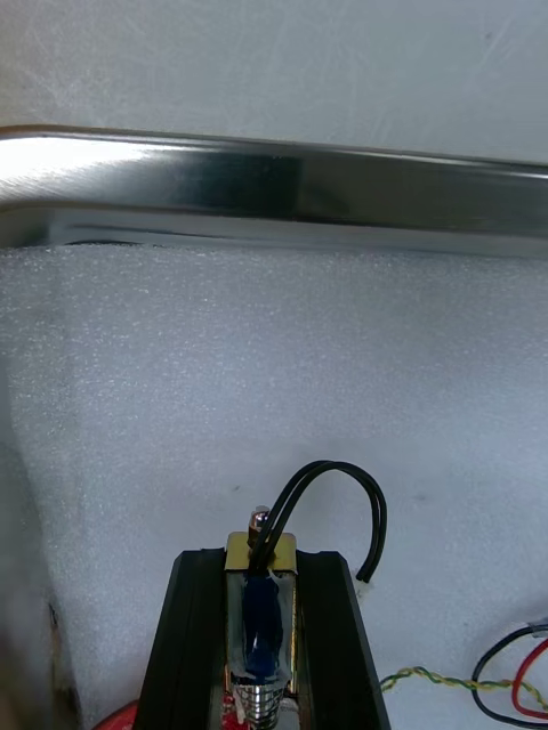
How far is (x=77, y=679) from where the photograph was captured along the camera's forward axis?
5.66 inches

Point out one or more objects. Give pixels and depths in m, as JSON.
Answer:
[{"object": "tray", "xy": [275, 194], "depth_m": 0.073}]

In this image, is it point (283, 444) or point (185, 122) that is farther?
point (283, 444)

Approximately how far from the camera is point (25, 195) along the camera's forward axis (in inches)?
2.85

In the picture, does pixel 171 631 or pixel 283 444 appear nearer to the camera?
pixel 171 631

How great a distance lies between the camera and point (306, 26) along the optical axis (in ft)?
0.298

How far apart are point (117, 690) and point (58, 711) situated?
0.018 metres

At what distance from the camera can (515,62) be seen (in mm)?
96

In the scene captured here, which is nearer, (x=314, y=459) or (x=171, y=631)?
(x=171, y=631)

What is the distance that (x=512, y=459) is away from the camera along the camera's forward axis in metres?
0.127

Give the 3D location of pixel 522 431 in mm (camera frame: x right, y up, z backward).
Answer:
(72, -22, -124)

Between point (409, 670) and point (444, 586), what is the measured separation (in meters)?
0.038

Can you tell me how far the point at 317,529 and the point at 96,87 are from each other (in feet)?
0.405

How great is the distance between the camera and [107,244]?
0.327ft

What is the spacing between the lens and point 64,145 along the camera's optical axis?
2.72 inches

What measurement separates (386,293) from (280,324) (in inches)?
1.05

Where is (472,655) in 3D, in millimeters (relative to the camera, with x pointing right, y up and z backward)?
(72, -104, -153)

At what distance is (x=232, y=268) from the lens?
0.103m
